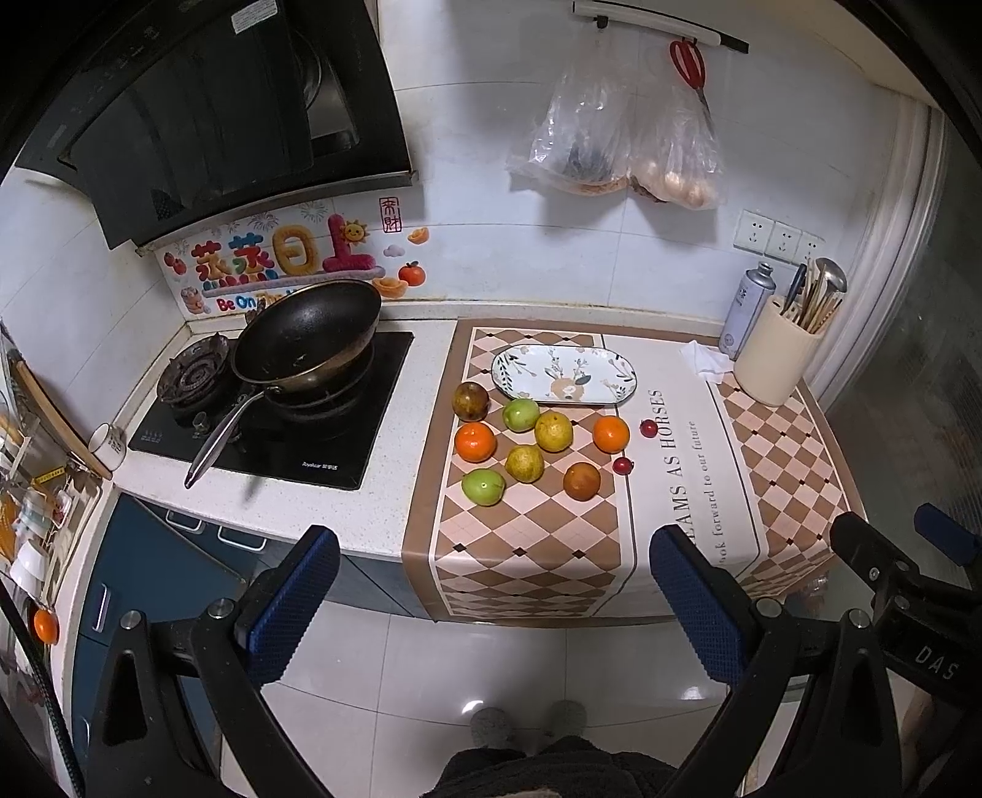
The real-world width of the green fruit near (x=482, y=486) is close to 6 cm.
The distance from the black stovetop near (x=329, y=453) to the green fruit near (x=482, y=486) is 28 cm.
